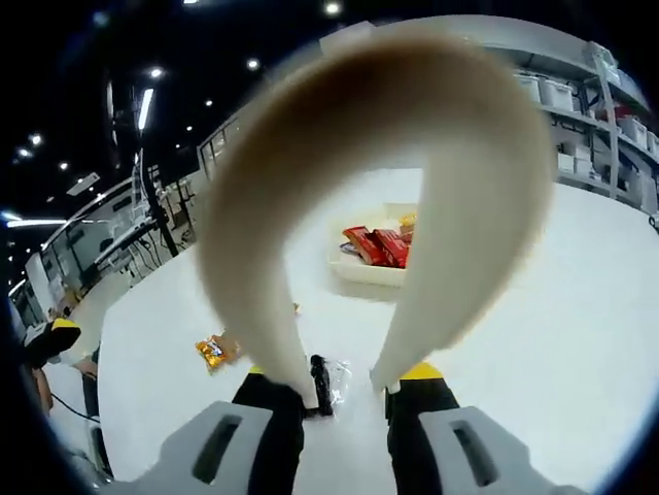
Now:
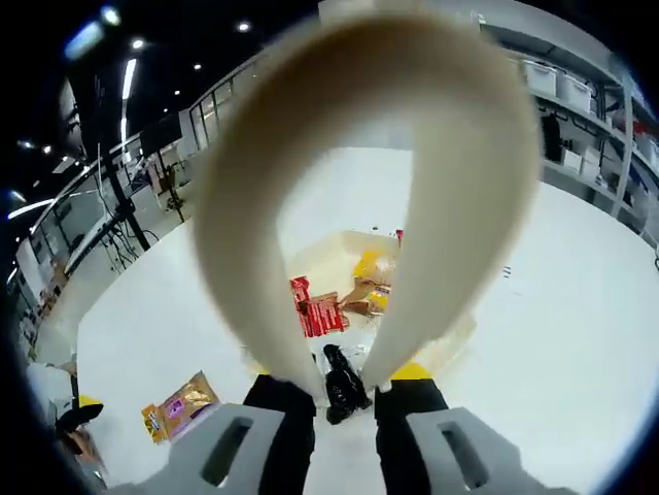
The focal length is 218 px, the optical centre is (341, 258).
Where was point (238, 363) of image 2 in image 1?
[314, 290]
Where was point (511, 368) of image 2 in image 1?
[528, 269]
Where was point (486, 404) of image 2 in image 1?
[519, 287]
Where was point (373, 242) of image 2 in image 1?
[408, 208]
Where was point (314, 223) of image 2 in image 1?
[354, 213]
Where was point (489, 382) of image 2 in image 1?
[515, 275]
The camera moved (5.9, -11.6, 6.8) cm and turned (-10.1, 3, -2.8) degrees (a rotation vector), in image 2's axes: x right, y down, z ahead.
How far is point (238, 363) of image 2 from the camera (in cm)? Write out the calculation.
Same point in image 1: (314, 290)
Lens distortion: too large to triangulate
Depth by eye: about 18.5 cm
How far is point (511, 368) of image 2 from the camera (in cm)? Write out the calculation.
Same point in image 1: (528, 269)
Lens distortion: too large to triangulate
Depth by eye: about 14.0 cm
